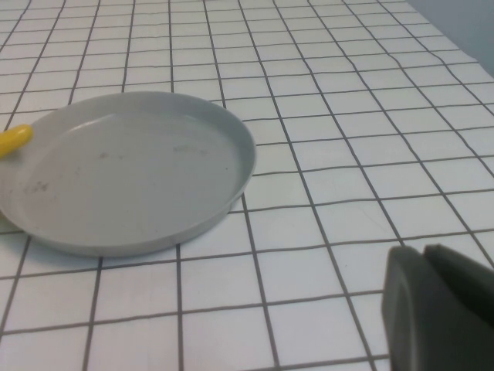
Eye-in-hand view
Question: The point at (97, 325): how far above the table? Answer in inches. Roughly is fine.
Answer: approximately 0 inches

